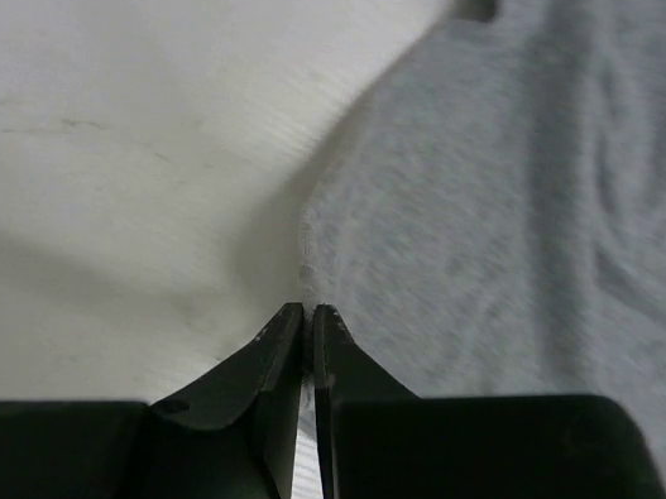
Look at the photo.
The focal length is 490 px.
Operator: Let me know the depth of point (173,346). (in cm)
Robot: 17.8 cm.
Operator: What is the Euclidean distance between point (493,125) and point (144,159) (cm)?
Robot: 13.8 cm.
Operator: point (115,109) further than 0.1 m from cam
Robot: Yes.
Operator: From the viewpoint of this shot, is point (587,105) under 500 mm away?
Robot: Yes.
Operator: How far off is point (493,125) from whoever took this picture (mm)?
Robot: 206 mm.
